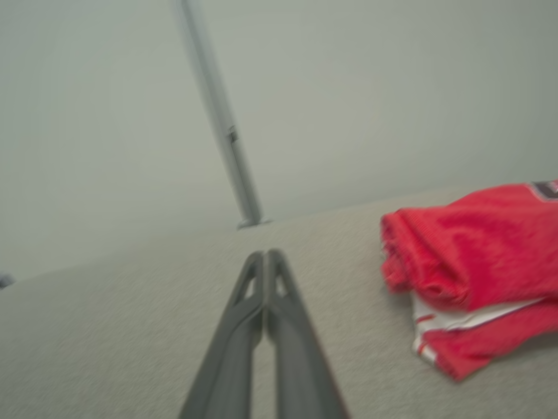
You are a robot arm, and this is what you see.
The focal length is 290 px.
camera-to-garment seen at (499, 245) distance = 238 millimeters
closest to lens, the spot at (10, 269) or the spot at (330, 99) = The spot at (330, 99)
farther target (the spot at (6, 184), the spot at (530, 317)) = The spot at (6, 184)
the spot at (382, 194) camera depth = 785 millimeters
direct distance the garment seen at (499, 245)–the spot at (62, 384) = 439 millimeters
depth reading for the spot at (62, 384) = 271 millimeters
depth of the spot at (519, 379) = 198 millimeters
